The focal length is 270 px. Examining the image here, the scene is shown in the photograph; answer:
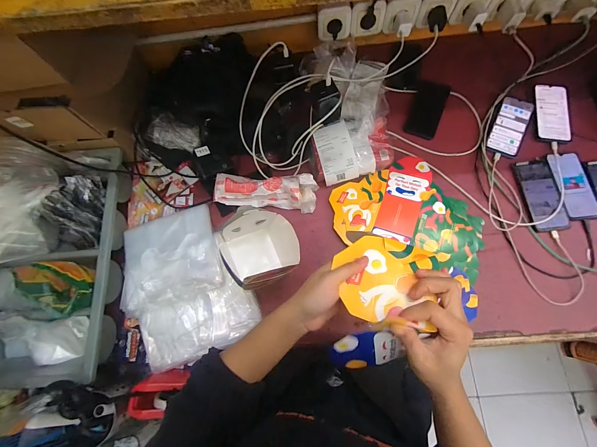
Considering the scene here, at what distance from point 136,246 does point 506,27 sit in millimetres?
1026

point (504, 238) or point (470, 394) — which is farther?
point (470, 394)

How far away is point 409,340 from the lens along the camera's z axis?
253 millimetres

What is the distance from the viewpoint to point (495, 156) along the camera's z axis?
25.71 inches

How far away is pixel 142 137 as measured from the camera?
0.655 metres

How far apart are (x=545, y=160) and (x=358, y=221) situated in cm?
48.0

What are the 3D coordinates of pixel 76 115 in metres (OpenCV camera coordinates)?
(-0.449, -0.219, 0.538)

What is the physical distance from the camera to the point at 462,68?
2.250 feet

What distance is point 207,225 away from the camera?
24.25 inches

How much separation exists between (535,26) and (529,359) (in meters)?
1.411

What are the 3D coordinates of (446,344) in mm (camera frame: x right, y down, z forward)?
(144, 118, 260)

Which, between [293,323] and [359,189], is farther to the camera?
[359,189]

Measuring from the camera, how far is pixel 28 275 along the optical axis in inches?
20.20

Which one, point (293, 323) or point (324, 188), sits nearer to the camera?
point (293, 323)

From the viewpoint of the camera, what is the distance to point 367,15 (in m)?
0.641

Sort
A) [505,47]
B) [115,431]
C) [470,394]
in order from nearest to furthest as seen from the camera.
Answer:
[115,431], [505,47], [470,394]

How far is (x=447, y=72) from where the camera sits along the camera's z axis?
0.694 metres

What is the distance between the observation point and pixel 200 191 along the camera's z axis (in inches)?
27.14

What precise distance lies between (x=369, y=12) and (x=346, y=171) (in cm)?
38.7

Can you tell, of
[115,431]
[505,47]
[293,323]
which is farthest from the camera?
[505,47]

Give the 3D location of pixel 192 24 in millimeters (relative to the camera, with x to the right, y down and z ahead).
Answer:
(-256, -479, 640)

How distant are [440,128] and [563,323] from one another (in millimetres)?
508

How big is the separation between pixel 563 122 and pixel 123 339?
118.1 cm
